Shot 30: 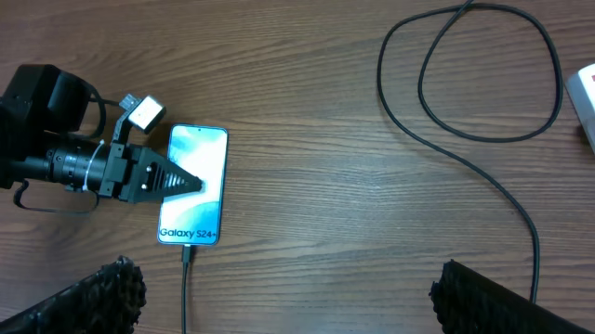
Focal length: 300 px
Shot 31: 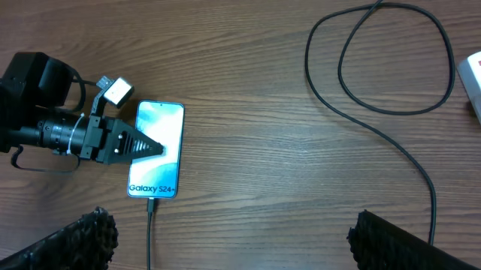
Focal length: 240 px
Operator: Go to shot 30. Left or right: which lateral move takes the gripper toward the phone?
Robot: left
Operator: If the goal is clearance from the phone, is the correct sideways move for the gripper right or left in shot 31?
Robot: right
